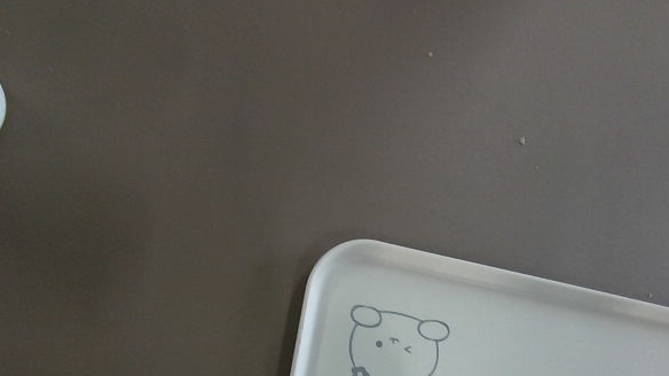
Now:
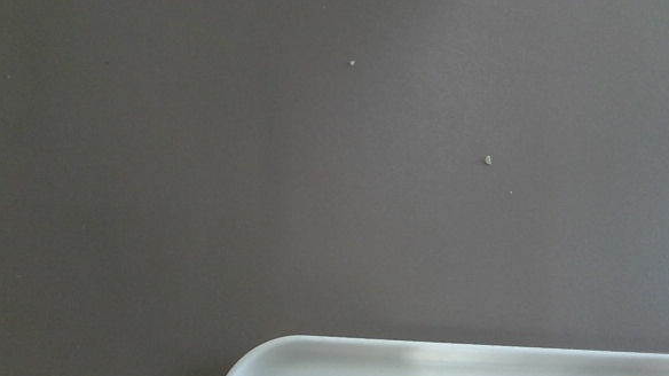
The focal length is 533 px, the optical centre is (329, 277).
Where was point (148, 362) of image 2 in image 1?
[261, 246]
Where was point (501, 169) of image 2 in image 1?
[531, 148]
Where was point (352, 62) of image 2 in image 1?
[430, 54]
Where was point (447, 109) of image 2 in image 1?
[496, 98]
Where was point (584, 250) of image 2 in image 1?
[586, 217]
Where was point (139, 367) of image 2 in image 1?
[254, 249]
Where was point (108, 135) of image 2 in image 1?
[250, 81]
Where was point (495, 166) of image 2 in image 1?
[527, 146]
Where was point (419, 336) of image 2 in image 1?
[457, 260]
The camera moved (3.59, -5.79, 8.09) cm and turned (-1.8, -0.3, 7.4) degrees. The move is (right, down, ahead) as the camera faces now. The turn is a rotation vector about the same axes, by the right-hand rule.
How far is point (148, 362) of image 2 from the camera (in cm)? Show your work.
In image 1: (261, 246)
Lens distortion: small
Corrected for the turn = (261, 246) rotated by (1.8, 0.3, -7.4) degrees = (259, 238)
Parallax in y = 238 - 362 = -124 px
Pixels from centre = 238 - 277 = -39 px
Depth = (focal length * move down - pixels from centre * move ahead) / parallax = (533 * (-5.79) - (-39) * 8.09) / (-124) = (-3086.07 - (-315.51)) / (-124) = -2770.56 / (-124) = 22.3 cm
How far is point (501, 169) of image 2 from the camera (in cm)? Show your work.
In image 1: (531, 148)
Lens distortion: small
Corrected for the turn = (531, 148) rotated by (1.8, 0.3, -7.4) degrees = (516, 104)
Parallax in y = 104 - 169 = -65 px
Pixels from centre = 104 - 277 = -173 px
Depth = (focal length * move down - pixels from centre * move ahead) / parallax = (533 * (-5.79) - (-173) * 8.09) / (-65) = (-3086.07 - (-1399.57)) / (-65) = -1686.5 / (-65) = 25.9 cm
